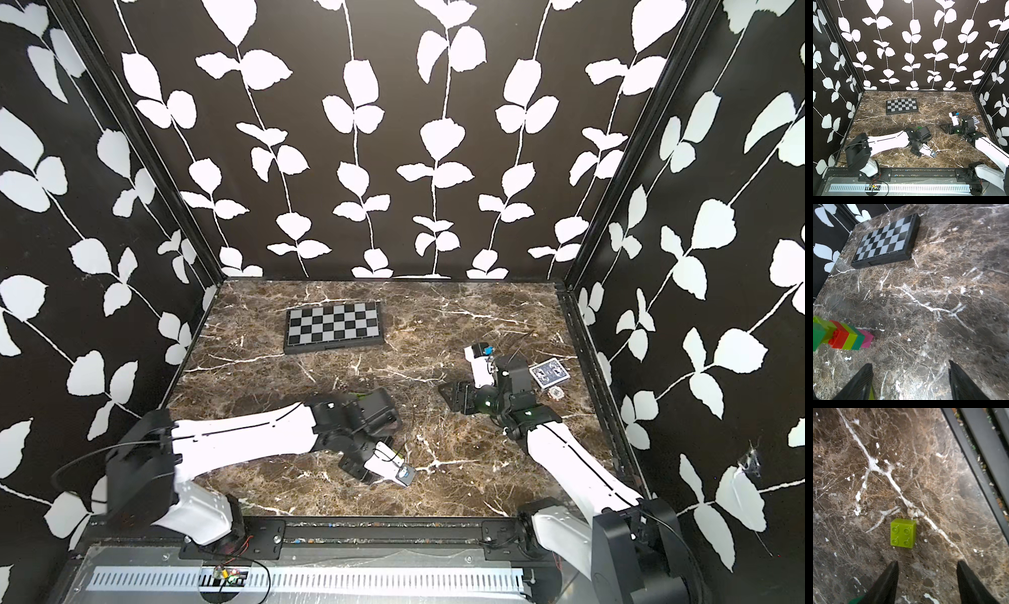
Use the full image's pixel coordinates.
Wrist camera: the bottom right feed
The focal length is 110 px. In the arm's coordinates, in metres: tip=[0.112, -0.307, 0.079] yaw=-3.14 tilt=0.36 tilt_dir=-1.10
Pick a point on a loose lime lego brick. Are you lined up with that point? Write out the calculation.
Loose lime lego brick: pixel (903, 532)
Where the gripper would land: (933, 532)
Gap right in the picture ≈ -0.037 m
Gap up in the picture ≈ 0.006 m
Picture right, in the arm's axes = (cos(yaw), sin(yaw)) = (cos(-3.14), sin(-3.14)) = (-1.000, -0.002)
Picture up, in the arm's axes = (-sin(yaw), cos(yaw)) = (0.002, -1.000)
Move = gap right × picture right + gap up × picture up = -0.037 × (-1.000, -0.002) + 0.006 × (0.002, -1.000) = (0.037, -0.006) m
Goal = tip + move = (0.112, -0.307) + (0.037, -0.006) = (0.149, -0.313) m
Length of the move = √(0.037² + (-0.006)²) = 0.037 m
Lined up (within 0.02 m)? 0.037 ≥ 0.02, so no
